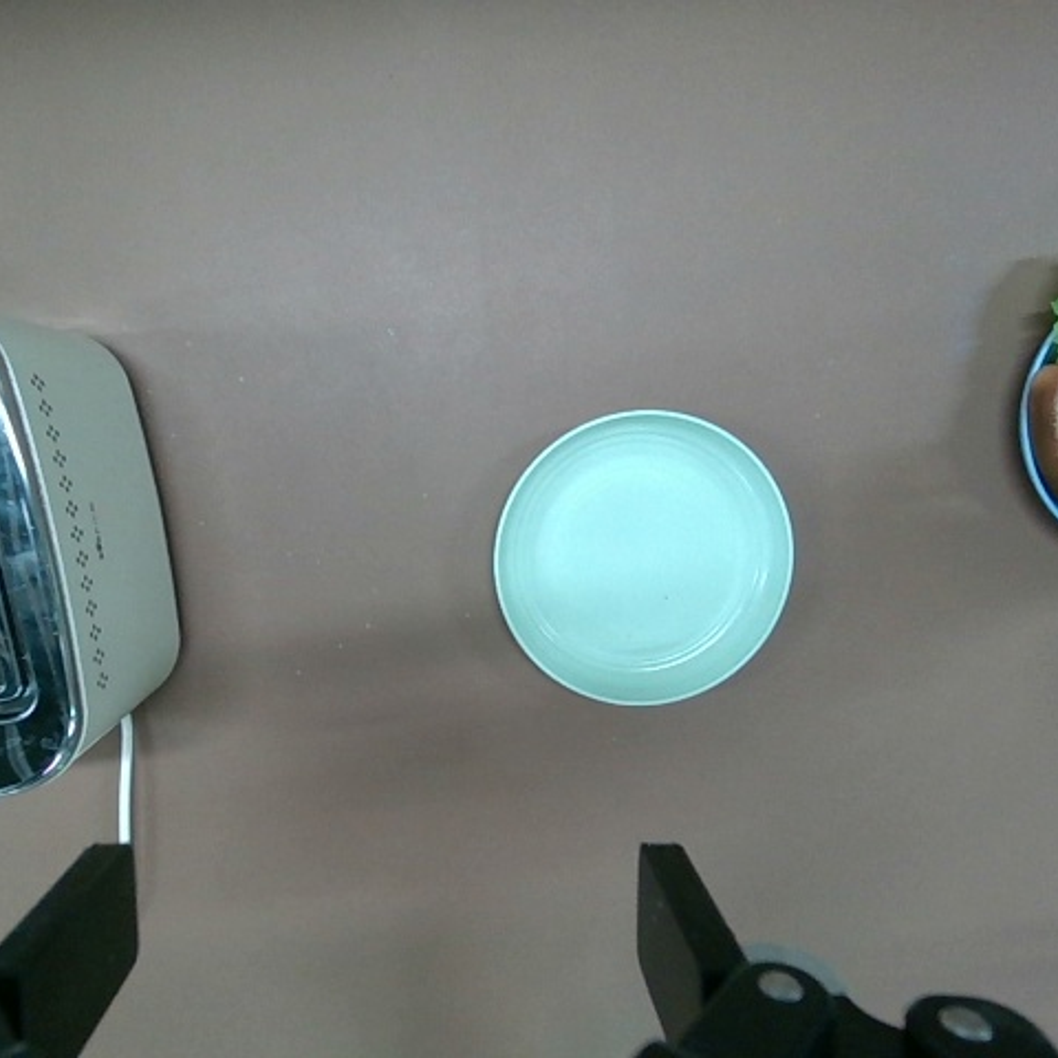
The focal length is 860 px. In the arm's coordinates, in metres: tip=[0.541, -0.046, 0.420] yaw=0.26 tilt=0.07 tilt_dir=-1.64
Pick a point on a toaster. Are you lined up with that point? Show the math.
Toaster: pixel (93, 510)
Spot straight below the gripper: (444, 530)
Offset right in the picture: about -0.189 m
Offset up in the picture: about 0.034 m
Picture right, in the arm's axes = (cos(yaw), sin(yaw)) = (cos(0.26), sin(0.26)) = (0.966, 0.257)
Picture up, in the arm's axes = (-sin(yaw), cos(yaw)) = (-0.257, 0.966)
Move = offset right * picture right + offset up * picture up = -0.189 * (0.966, 0.257) + 0.034 * (-0.257, 0.966) = (-0.191, -0.016) m
Goal = tip + move = (0.541, -0.046) + (-0.191, -0.016) = (0.350, -0.062) m
Distance to move = sqrt((-0.191)^2 + (-0.016)^2) = 0.192 m
Lined up (within 0.02 m)? 0.192 >= 0.02, so no
